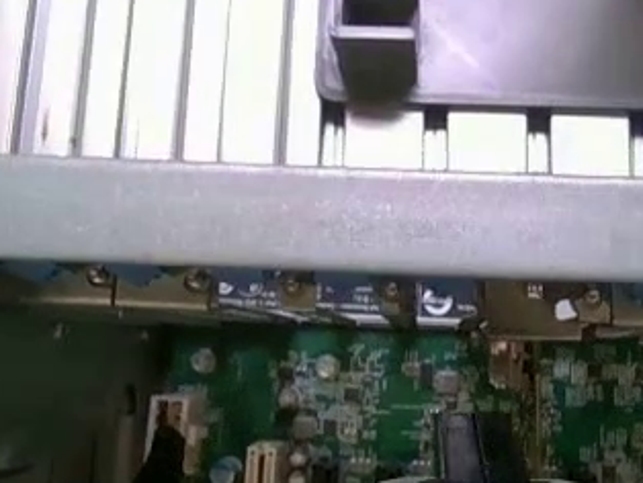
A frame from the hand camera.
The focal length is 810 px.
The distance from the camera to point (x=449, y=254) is 0.123 meters.
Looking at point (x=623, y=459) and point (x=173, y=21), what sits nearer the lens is point (x=623, y=459).
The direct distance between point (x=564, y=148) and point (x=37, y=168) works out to 0.214 meters.
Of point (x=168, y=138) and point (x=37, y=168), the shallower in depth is point (x=37, y=168).
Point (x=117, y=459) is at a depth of 0.260 meters.
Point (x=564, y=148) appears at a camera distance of 0.296 meters.
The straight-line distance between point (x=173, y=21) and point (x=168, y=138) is 0.047 meters.
